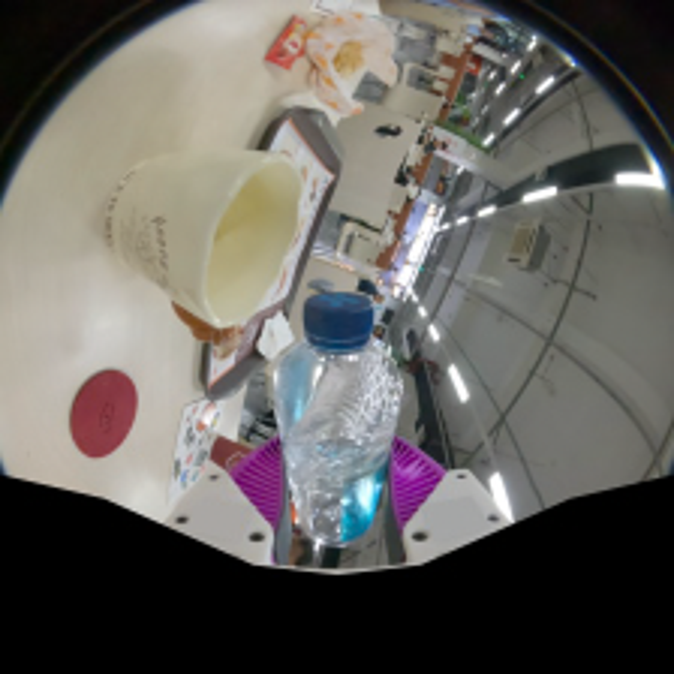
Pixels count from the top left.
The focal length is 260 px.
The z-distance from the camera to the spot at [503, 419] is 3261 mm.
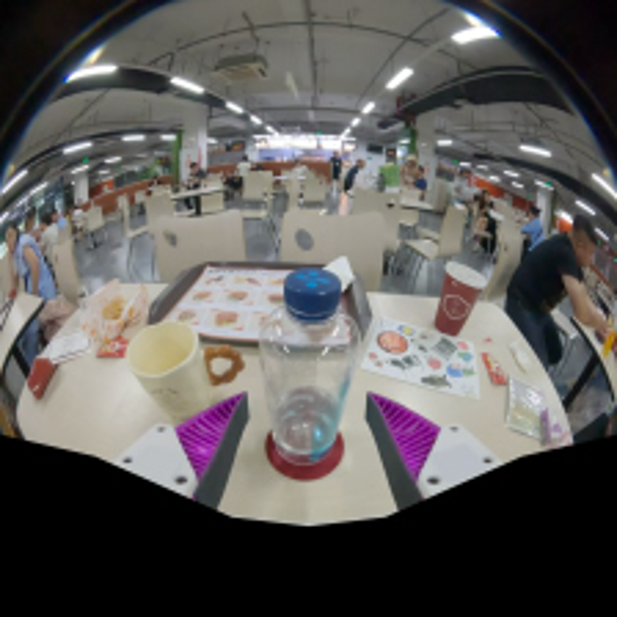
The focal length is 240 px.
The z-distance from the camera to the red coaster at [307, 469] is 218 mm.
